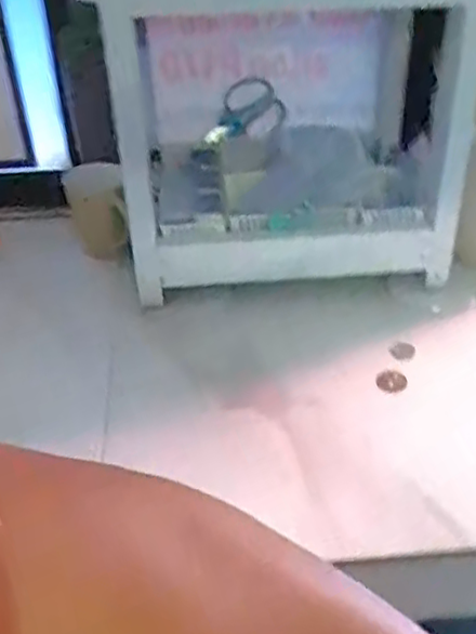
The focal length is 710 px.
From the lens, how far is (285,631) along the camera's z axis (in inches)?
8.91

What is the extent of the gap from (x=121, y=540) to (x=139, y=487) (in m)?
0.018

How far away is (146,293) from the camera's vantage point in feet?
2.562

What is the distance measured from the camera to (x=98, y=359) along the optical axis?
0.800m

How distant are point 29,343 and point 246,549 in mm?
647

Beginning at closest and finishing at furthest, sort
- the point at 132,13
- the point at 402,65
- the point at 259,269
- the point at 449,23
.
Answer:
the point at 132,13 → the point at 449,23 → the point at 259,269 → the point at 402,65

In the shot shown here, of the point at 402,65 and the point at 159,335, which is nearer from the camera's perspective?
the point at 159,335

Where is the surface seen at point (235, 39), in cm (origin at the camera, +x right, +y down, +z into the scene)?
(-0.3, -37.0, 97.1)

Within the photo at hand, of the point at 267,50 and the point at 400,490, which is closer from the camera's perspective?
the point at 400,490

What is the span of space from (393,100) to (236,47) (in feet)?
0.768

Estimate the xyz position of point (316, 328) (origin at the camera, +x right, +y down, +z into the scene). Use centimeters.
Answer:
(9.1, 1.3, 82.4)

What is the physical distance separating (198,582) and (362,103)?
3.037ft

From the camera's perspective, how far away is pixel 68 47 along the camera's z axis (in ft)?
3.199

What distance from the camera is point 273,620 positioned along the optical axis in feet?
0.744

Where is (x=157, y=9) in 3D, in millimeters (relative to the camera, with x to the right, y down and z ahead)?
(-69, -266, 631)

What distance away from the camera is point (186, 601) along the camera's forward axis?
8.87 inches

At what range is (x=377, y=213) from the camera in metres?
0.791

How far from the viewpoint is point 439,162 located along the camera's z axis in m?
0.772

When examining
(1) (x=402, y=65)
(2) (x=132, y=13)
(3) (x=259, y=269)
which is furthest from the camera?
(1) (x=402, y=65)

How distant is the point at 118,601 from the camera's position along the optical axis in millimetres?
221

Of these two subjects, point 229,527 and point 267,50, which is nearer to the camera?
point 229,527

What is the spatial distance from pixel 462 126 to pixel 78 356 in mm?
478

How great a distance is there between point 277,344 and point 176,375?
121 millimetres
